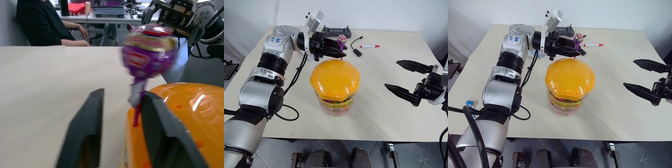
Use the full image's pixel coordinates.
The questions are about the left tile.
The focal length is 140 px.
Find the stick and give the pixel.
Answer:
(136,117)

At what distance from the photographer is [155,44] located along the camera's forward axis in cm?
9.1

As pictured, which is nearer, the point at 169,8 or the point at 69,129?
the point at 69,129

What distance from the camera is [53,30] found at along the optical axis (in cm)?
92.9

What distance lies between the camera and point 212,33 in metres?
0.34

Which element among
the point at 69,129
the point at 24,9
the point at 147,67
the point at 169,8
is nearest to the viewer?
the point at 69,129

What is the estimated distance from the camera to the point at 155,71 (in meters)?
0.09

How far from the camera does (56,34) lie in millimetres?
928

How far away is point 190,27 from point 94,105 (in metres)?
0.26

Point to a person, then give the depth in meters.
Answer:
(42, 20), 0.846 meters

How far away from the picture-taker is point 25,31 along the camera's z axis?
85.8 cm

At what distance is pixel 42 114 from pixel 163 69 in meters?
0.34

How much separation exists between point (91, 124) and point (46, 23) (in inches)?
38.88

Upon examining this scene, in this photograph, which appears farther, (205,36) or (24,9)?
(24,9)

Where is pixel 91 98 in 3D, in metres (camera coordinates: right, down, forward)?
(-0.013, 0.008, 0.085)

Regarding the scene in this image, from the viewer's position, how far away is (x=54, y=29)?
936 millimetres

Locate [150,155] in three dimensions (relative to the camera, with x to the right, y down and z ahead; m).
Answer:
(0.020, 0.038, 0.073)

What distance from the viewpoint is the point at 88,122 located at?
0.216 feet

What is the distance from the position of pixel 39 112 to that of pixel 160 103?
35.6cm
